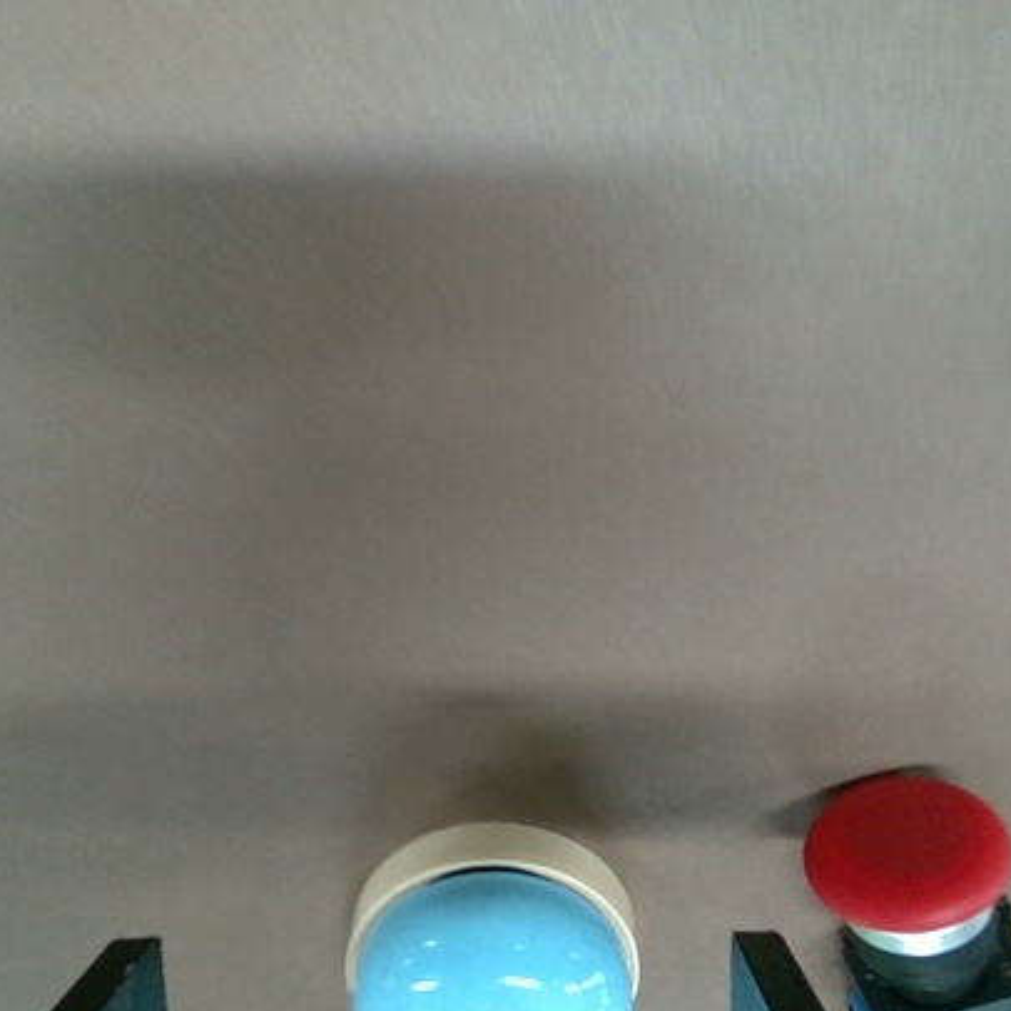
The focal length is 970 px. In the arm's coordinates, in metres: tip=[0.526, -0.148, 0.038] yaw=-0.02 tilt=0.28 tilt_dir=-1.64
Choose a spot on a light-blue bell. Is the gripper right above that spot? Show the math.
Light-blue bell: at (494, 977)
Spot straight below the gripper: (460, 805)
Offset right in the picture ≈ 0.007 m
Offset up in the picture ≈ -0.019 m
Picture right, in the arm's axes = (cos(yaw), sin(yaw)) = (cos(-0.02), sin(-0.02)) = (1.000, -0.020)
Picture up, in the arm's axes = (-sin(yaw), cos(yaw)) = (0.020, 1.000)
Move = offset right * picture right + offset up * picture up = 0.007 * (1.000, -0.020) + (-0.019) * (0.020, 1.000) = (0.007, -0.019) m
Target = tip + move = (0.526, -0.148) + (0.007, -0.019) = (0.533, -0.167) m
Length of the move = sqrt(0.007^2 + (-0.019)^2) = 0.02025 m
Lined up (within 0.02 m)? 0.02025 >= 0.02, so no
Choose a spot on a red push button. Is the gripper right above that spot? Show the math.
Red push button: at (912, 860)
Spot straight below the gripper: (460, 805)
Offset right in the picture ≈ 0.085 m
Offset up in the picture ≈ 0.005 m, after correcting for the viewing angle (in raw pixels, the point is below the landing spot)
Picture right, in the arm's axes = (cos(yaw), sin(yaw)) = (cos(-0.02), sin(-0.02)) = (1.000, -0.020)
Picture up, in the arm's axes = (-sin(yaw), cos(yaw)) = (0.020, 1.000)
Move = offset right * picture right + offset up * picture up = 0.085 * (1.000, -0.020) + 0.005 * (0.020, 1.000) = (0.085, 0.003) m
Target = tip + move = (0.526, -0.148) + (0.085, 0.003) = (0.611, -0.145) m
Length of the move = sqrt(0.085^2 + 0.003^2) = 0.085 m
Lined up (within 0.02 m)? 0.085 >= 0.02, so no
